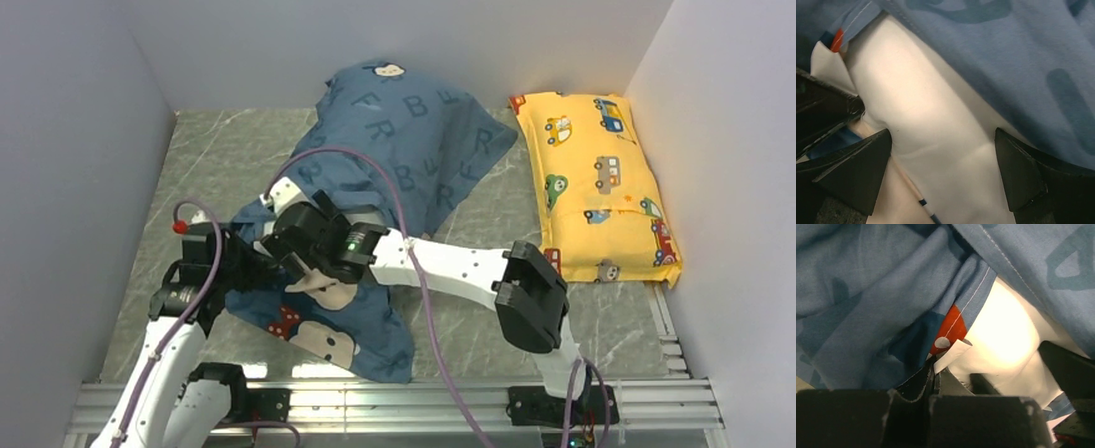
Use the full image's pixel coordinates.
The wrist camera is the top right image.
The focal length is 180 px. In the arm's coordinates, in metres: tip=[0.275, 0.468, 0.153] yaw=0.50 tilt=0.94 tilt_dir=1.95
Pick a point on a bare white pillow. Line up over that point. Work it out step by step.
Bare white pillow: pixel (936, 131)
Going straight down, the gripper lands at: (942, 133)
Gap right in the picture ≈ -0.006 m
Gap up in the picture ≈ 0.003 m
Picture right, in the arm's axes = (cos(yaw), sin(yaw)) = (cos(0.50), sin(0.50)) = (0.878, 0.479)
Picture up, in the arm's axes = (-sin(yaw), cos(yaw)) = (-0.479, 0.878)
Move = gap right * picture right + gap up * picture up = -0.006 * (0.878, 0.479) + 0.003 * (-0.479, 0.878) = (-0.007, 0.000) m
Goal = tip + move = (0.275, 0.468) + (-0.007, 0.000) = (0.268, 0.468) m
Distance to move = sqrt((-0.007)^2 + 0.000^2) = 0.007 m
Already lined up (within 0.02 m)? 0.007 < 0.02, so yes
